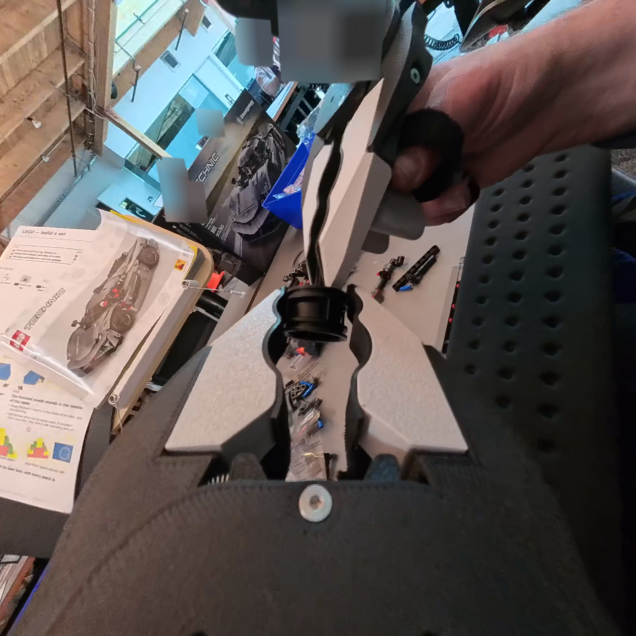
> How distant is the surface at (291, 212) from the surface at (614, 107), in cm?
50.8 cm.
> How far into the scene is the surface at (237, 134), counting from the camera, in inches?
25.5 in.
